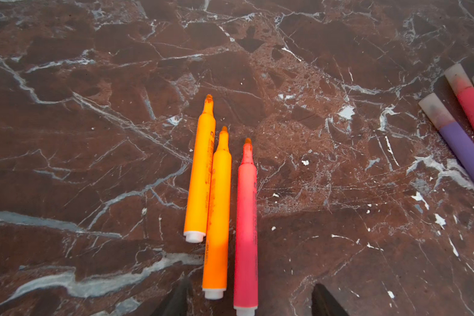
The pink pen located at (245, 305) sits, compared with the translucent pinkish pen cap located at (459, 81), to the left in the photo.
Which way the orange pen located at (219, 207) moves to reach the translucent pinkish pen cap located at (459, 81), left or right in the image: right.
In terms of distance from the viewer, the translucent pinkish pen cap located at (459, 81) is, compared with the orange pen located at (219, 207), farther.
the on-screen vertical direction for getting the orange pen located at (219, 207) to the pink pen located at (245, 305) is down
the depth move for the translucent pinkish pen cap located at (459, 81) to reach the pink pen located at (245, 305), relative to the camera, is closer
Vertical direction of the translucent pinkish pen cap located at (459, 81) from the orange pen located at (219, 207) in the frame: up
